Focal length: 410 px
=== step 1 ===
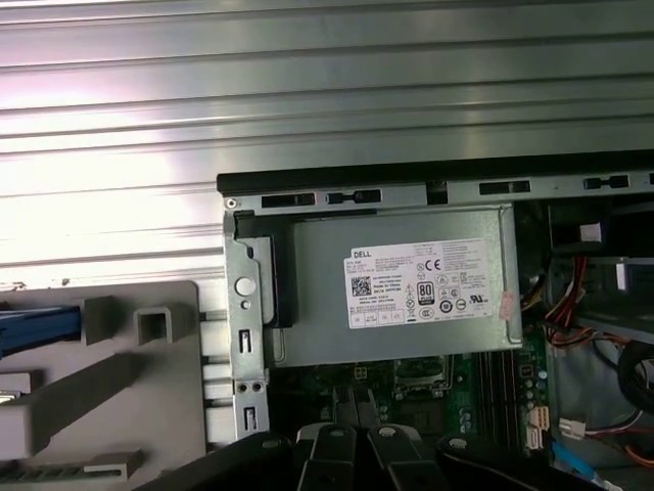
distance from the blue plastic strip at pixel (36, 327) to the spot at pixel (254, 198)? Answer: About 0.195 m
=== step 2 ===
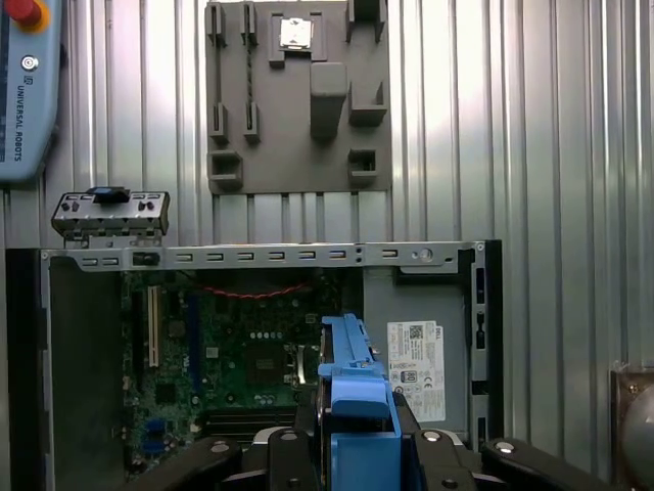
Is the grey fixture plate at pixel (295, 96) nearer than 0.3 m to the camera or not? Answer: No
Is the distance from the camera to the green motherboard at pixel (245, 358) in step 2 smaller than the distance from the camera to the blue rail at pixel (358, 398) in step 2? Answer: No
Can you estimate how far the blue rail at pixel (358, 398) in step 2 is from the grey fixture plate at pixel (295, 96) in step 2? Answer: About 0.400 m
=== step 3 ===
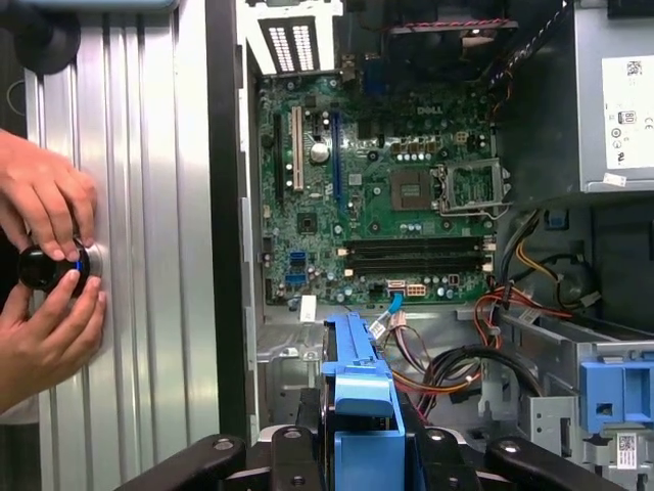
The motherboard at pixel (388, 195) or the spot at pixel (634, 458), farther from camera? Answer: The motherboard at pixel (388, 195)
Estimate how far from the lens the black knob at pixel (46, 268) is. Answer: About 0.407 m
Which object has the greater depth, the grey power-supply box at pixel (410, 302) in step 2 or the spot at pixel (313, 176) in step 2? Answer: The spot at pixel (313, 176) in step 2
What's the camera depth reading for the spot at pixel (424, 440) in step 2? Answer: About 0.106 m
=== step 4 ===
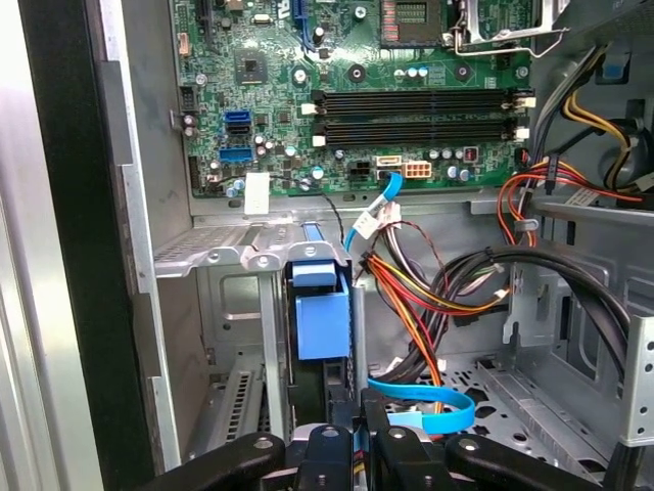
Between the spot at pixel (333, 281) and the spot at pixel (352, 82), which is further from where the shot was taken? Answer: The spot at pixel (352, 82)
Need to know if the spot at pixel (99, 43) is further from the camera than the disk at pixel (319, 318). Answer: No
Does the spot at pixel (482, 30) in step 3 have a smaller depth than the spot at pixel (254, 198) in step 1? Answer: No
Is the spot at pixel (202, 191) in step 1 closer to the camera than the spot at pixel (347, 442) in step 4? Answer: No
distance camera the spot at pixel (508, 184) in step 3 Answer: About 0.393 m
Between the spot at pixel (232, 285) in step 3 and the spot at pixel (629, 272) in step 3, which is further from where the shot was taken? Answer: The spot at pixel (629, 272) in step 3
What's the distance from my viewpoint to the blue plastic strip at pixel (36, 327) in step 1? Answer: About 0.275 m
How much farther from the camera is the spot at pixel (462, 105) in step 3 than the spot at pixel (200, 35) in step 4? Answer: 0.156 m
